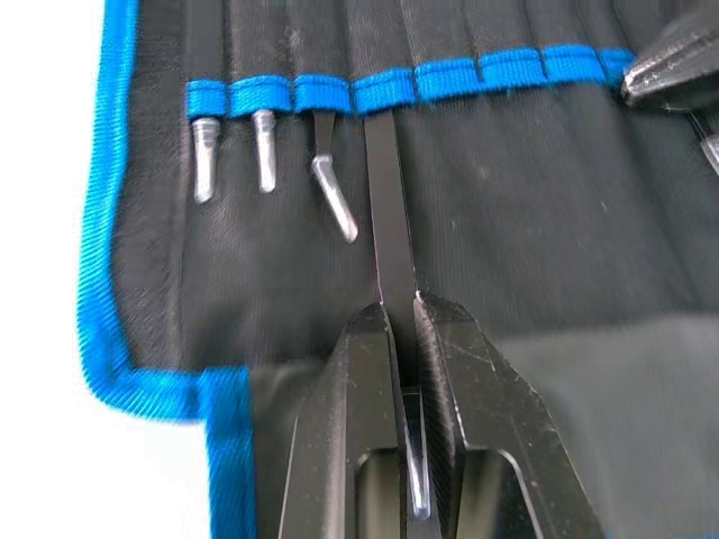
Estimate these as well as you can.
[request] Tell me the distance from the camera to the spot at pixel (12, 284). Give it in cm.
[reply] 10.7 cm
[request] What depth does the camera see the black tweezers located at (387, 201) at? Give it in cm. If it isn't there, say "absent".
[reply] 11.4 cm
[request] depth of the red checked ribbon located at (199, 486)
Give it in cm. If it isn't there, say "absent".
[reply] absent
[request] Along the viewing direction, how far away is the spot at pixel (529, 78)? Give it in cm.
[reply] 12.9 cm
